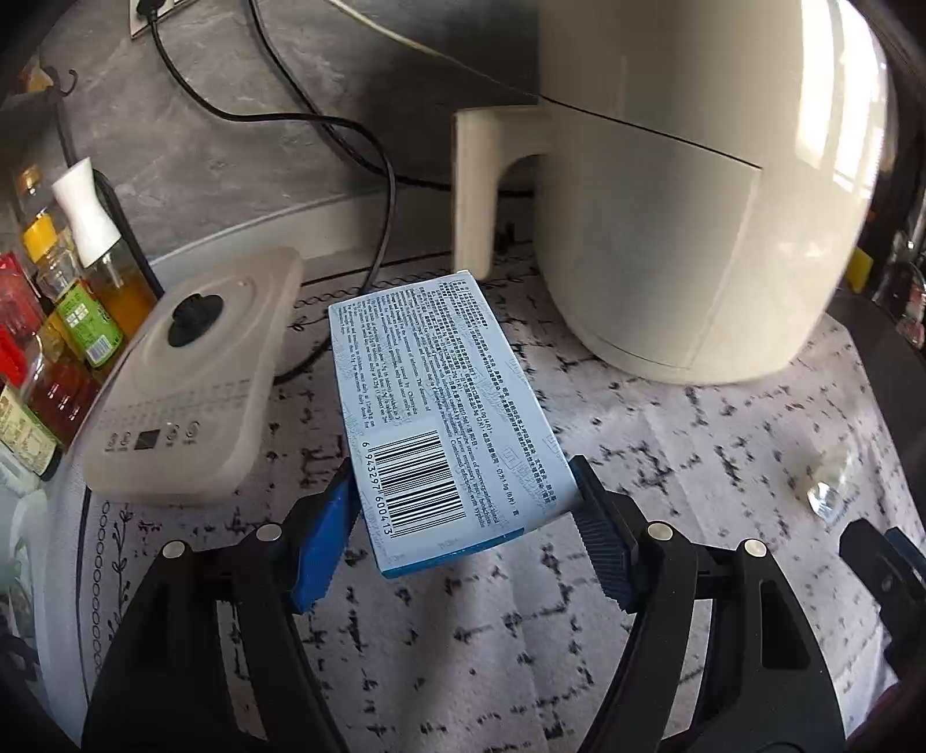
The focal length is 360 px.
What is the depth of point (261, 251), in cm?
28.6
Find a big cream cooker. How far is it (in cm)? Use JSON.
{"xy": [693, 190], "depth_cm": 10.1}
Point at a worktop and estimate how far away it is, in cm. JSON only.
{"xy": [719, 463], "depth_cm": 15.0}
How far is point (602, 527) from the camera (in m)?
0.082
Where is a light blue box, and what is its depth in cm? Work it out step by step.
Location: (440, 416)
Edge pixels: (348, 444), (534, 393)
Apparent size = √((534 - 348)² + (444 - 393)²) = 193 px
Physical size ≈ 6.2 cm
Depth = focal length × physical size / apparent size = 360 × 6.2 / 193 = 11.6 cm
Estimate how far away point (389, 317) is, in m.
0.134
